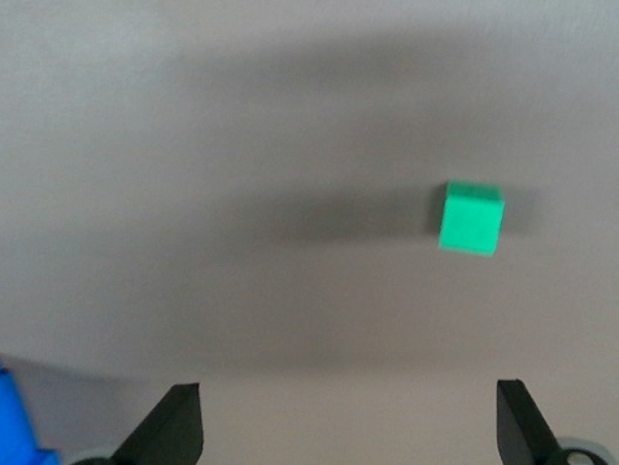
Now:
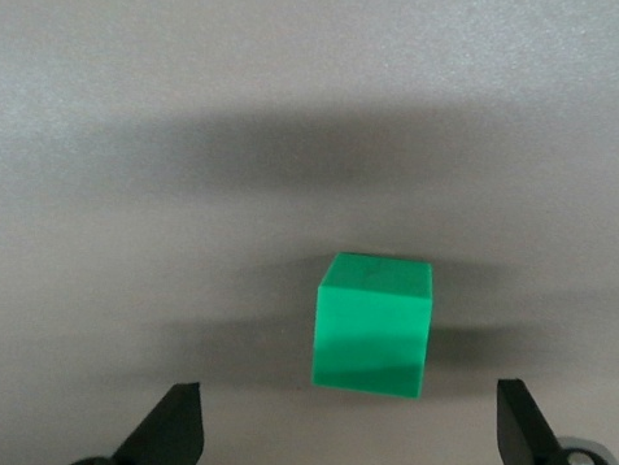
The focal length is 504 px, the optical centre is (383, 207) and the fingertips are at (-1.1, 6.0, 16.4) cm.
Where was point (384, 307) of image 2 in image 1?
[482, 207]
